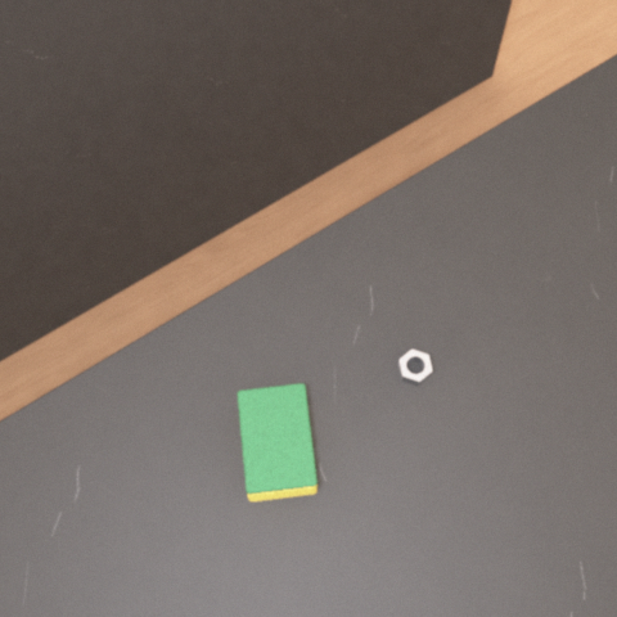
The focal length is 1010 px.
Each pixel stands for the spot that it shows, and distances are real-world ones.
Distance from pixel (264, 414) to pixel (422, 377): 139 mm
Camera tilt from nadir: 23°
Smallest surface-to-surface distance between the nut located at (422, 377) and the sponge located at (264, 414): 84 mm
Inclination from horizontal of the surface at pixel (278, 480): 0°
